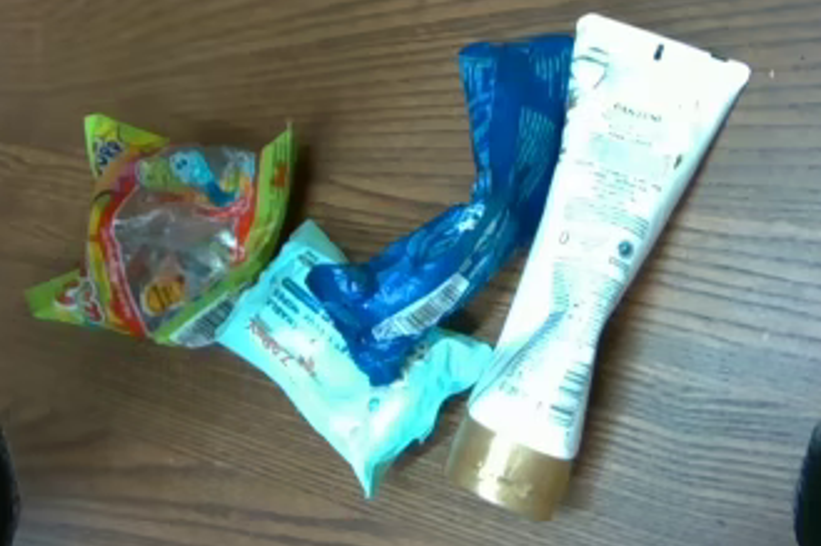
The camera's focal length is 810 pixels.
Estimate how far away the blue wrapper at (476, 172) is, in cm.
37.8
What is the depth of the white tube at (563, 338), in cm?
34.5
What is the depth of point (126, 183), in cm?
43.9
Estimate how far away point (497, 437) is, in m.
0.31
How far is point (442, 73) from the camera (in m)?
0.43
